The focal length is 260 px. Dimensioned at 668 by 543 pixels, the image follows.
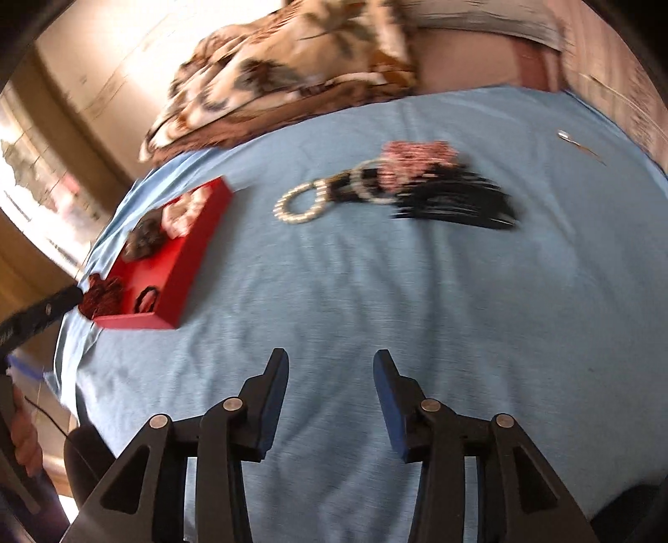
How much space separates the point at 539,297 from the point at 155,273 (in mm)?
442

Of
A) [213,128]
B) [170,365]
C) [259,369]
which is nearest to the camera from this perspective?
[259,369]

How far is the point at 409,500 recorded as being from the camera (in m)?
0.101

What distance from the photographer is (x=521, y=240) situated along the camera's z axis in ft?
0.528

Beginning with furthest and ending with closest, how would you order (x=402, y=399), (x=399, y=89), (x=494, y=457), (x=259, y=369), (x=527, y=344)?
(x=399, y=89) > (x=259, y=369) > (x=527, y=344) > (x=402, y=399) > (x=494, y=457)

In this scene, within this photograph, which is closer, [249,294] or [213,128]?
[249,294]

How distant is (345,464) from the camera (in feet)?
0.410

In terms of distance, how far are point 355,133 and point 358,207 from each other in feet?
0.590

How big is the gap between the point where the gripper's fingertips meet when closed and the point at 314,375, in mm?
43

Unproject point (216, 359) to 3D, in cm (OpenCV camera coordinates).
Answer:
(-9.6, 6.0, 19.8)

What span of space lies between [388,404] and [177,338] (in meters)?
0.232

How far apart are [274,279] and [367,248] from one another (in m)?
0.088

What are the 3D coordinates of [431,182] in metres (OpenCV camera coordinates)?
(0.084, -0.088, 0.186)

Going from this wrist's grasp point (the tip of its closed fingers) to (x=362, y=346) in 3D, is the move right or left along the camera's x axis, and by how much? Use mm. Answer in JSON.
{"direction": "right", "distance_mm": 21}

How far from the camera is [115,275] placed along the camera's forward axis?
0.340m

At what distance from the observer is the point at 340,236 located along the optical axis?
9.13 inches

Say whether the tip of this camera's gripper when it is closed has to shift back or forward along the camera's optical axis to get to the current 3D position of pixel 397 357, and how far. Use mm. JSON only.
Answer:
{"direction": "forward", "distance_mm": 24}

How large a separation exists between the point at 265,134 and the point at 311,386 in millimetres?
548

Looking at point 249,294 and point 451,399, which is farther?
point 249,294

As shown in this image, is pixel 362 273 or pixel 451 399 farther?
pixel 362 273

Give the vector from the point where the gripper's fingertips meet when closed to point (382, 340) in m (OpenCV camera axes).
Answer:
(0.034, -0.003, 0.035)

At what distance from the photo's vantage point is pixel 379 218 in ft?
0.746

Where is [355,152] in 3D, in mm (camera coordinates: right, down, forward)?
(34, -181, 305)

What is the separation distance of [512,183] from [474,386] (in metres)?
0.200

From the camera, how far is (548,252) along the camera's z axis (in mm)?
146

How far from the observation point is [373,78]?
0.376 metres

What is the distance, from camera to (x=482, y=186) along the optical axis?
0.164m
